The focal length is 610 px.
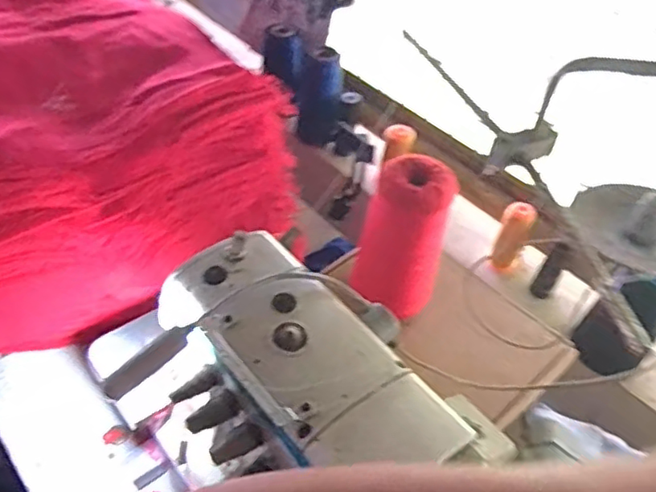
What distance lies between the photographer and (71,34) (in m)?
0.916

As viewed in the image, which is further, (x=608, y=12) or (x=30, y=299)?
(x=608, y=12)

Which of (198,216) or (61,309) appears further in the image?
(198,216)

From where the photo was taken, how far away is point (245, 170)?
2.744 ft

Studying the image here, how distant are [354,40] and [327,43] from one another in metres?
0.052

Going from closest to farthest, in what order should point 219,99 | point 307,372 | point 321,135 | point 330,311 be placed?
point 307,372 < point 330,311 < point 219,99 < point 321,135

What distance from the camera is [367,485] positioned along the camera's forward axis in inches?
10.02

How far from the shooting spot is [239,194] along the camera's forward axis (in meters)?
0.839

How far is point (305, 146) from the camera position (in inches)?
47.17

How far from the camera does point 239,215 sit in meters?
0.841

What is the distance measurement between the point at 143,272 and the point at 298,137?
50.7 cm

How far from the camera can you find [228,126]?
0.795 m

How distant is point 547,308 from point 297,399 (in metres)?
0.629

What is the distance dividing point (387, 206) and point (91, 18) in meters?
0.658

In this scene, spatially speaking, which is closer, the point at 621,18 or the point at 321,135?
the point at 621,18

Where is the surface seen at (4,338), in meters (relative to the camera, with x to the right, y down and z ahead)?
(-0.390, 0.111, 0.711)

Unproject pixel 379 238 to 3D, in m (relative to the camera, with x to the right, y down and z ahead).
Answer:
(0.053, -0.008, 0.646)

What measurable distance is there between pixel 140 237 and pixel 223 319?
0.317 metres

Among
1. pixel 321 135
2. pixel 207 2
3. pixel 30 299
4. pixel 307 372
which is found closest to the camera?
pixel 307 372

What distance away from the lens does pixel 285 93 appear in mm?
828

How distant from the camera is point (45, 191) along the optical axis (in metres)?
0.702

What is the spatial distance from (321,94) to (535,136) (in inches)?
32.38

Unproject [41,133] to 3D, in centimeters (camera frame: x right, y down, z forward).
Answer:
(-34.8, -13.6, 72.7)
